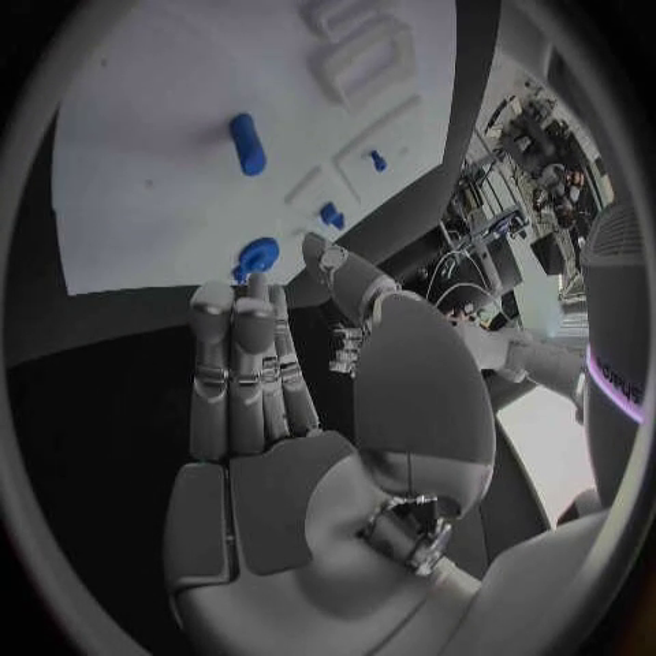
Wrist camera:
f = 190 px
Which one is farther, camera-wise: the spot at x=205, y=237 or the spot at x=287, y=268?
spot at x=287, y=268
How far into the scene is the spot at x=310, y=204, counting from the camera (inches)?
8.4
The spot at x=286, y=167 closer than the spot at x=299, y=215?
yes
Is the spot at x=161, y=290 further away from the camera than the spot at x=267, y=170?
yes
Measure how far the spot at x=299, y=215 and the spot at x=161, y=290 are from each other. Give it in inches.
8.2
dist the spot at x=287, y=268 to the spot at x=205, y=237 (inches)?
7.5
